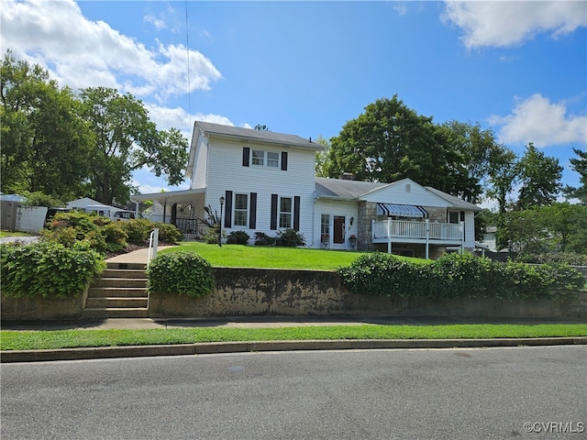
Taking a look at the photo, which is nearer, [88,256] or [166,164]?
[88,256]

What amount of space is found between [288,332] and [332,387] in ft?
9.22

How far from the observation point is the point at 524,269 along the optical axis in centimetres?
1198

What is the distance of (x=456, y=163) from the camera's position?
40.6 m

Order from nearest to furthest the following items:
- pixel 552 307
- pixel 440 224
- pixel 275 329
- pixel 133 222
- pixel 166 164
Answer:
pixel 275 329, pixel 552 307, pixel 133 222, pixel 440 224, pixel 166 164

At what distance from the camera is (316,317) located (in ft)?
32.7

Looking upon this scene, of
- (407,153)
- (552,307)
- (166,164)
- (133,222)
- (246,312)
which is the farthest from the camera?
(166,164)

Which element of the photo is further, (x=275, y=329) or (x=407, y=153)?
(x=407, y=153)

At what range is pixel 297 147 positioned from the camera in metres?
22.5

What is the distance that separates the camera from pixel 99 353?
235 inches

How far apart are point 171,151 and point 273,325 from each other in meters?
40.7

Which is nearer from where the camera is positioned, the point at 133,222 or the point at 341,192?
the point at 133,222

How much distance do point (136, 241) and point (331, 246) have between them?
11129 mm

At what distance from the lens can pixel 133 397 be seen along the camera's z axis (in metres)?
4.38

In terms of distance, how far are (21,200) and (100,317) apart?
1635 cm

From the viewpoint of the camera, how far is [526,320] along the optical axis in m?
11.6

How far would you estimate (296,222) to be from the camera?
73.1 feet

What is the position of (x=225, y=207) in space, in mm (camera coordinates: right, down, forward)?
(-3619, -656, 20812)

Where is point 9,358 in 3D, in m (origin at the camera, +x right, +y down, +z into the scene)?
(-4.03, 1.97, 5.58)

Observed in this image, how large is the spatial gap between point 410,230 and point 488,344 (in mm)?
14449

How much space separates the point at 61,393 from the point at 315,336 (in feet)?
14.1

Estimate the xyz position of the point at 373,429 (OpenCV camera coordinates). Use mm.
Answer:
(770, 2010, 3770)

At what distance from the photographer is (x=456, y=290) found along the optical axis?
11.2 meters
